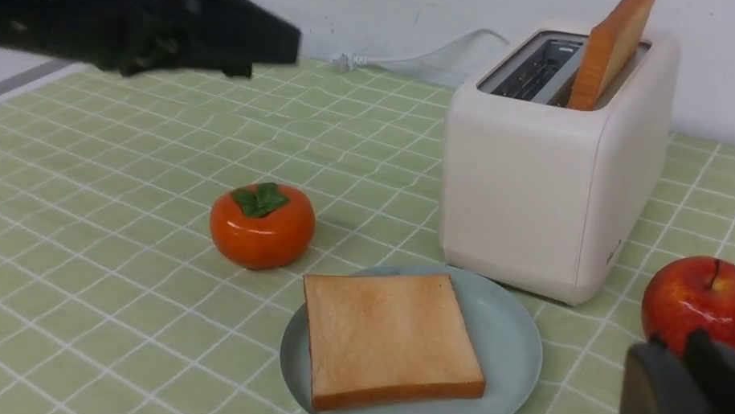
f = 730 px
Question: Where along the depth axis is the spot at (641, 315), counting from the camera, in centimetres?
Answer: ~51.1 cm

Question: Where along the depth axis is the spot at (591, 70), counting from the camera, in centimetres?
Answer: ~49.2 cm

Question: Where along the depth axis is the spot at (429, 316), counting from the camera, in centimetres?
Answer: ~53.5 cm

